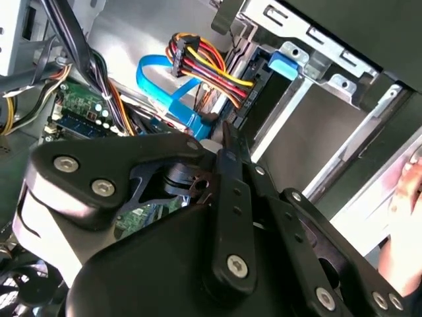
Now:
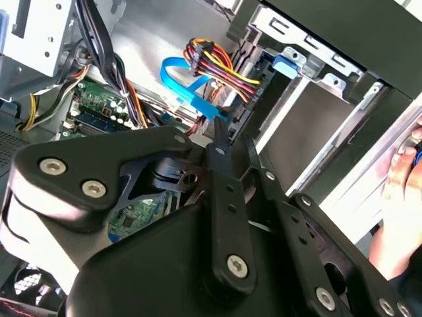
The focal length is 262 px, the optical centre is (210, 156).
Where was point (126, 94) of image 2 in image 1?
[109, 96]
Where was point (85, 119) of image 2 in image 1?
[67, 123]
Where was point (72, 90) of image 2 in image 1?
[54, 92]
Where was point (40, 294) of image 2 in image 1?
[16, 314]
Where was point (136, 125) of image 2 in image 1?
[121, 130]
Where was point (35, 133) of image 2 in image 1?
[16, 137]
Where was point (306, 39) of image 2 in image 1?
[308, 31]
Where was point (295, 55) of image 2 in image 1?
[295, 52]
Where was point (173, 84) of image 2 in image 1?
[148, 86]
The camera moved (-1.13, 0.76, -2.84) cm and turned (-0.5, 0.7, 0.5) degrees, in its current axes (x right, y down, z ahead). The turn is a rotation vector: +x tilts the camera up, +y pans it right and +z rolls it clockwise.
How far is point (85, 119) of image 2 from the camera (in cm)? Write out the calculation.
In image 1: (67, 123)
Lens distortion: small
Corrected for the turn = (67, 123) rotated by (0.5, -0.7, -0.5) degrees = (62, 122)
Shift in x = 62 − 85 = -23 px
Pixels from centre = 62 − 210 = -148 px
Depth = (focal length × move right − pixels from centre × move ahead) ÷ shift = (262 × (-1.13) − (-148) × (-2.84)) ÷ (-23) = (-296.06 − 420.32) ÷ (-23) = -716.38 ÷ (-23) = 31.1 cm
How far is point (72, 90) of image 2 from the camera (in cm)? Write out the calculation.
In image 1: (54, 92)
Lens distortion: small
Corrected for the turn = (54, 92) rotated by (0.5, -0.7, -0.5) degrees = (49, 90)
Shift in x = 49 − 72 = -23 px
Pixels from centre = 49 − 210 = -161 px
Depth = (focal length × move right − pixels from centre × move ahead) ÷ shift = (262 × (-1.13) − (-161) × (-2.84)) ÷ (-23) = (-296.06 − 457.24) ÷ (-23) = -753.3 ÷ (-23) = 32.8 cm
